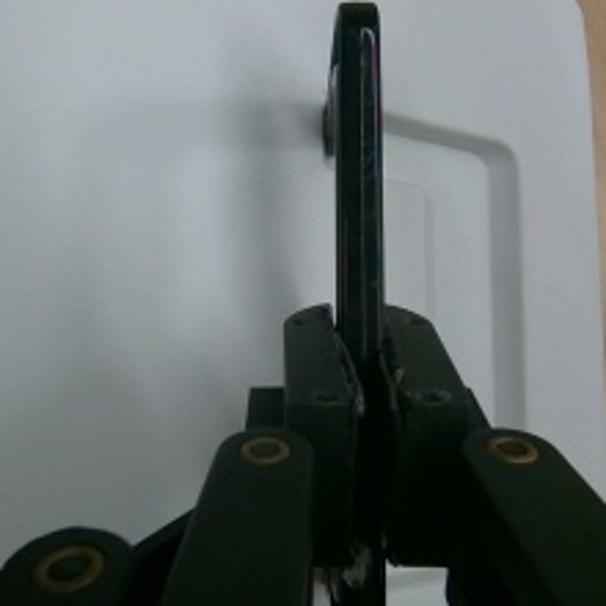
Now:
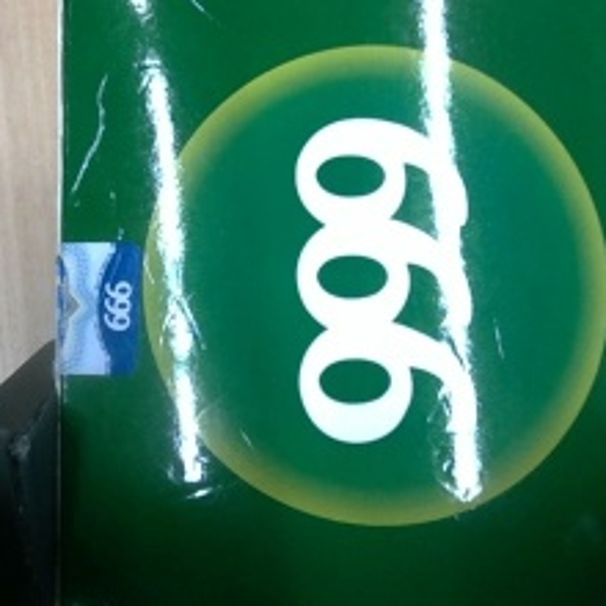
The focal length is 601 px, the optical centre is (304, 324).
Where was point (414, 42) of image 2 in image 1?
out of view
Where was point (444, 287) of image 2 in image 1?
out of view
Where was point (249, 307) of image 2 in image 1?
out of view
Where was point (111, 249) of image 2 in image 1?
out of view
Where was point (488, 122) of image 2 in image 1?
out of view
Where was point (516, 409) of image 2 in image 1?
out of view
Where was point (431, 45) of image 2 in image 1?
out of view
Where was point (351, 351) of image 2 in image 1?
out of view
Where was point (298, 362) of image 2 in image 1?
out of view
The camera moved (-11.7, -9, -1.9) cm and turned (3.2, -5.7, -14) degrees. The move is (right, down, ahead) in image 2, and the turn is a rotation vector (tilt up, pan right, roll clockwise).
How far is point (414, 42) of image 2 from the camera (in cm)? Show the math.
In image 1: out of view, so can't triangulate
Depth: about 7.7 cm
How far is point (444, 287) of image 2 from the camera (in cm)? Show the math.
In image 1: out of view, so can't triangulate
Depth: about 7.6 cm
